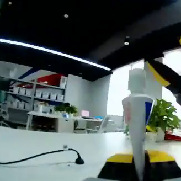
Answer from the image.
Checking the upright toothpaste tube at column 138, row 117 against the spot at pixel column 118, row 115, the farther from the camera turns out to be the spot at pixel column 118, row 115.
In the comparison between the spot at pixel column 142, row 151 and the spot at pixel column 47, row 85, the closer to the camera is the spot at pixel column 142, row 151.
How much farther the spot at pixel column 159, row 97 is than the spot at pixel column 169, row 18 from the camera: 0.75 m.
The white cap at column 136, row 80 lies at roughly 0.08 m from the camera.
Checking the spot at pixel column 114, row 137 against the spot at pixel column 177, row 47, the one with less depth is the spot at pixel column 114, row 137.
